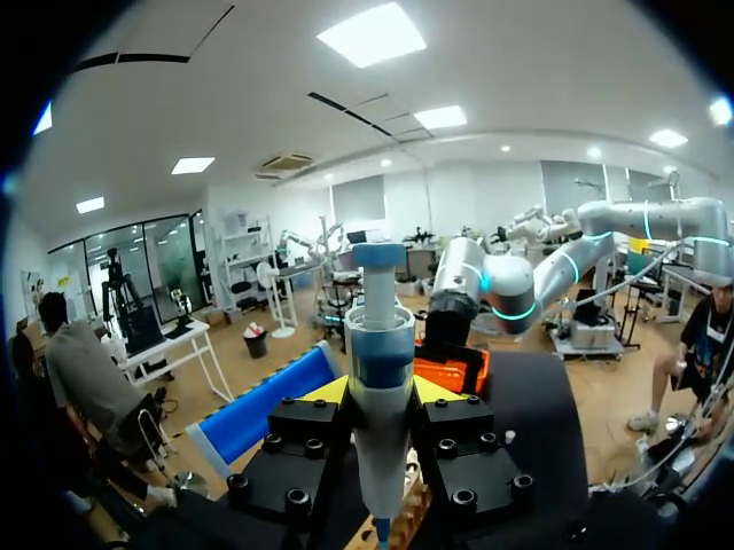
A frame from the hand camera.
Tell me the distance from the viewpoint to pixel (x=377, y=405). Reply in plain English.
The camera depth at pixel (x=377, y=405) is 88mm.
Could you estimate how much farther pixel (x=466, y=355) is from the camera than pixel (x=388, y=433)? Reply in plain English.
The camera's distance to pixel (x=466, y=355) is greater than its distance to pixel (x=388, y=433) by 256mm.
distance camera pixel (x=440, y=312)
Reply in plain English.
Measured from the camera, pixel (x=440, y=312) is 362mm away.
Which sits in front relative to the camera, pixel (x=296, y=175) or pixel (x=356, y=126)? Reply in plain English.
Between pixel (x=296, y=175) and pixel (x=356, y=126), the lens is nearest to pixel (x=356, y=126).
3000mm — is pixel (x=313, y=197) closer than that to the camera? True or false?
false
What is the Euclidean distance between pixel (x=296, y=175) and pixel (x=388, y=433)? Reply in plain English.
The distance separating pixel (x=296, y=175) and pixel (x=388, y=433) is roughly 5288mm.
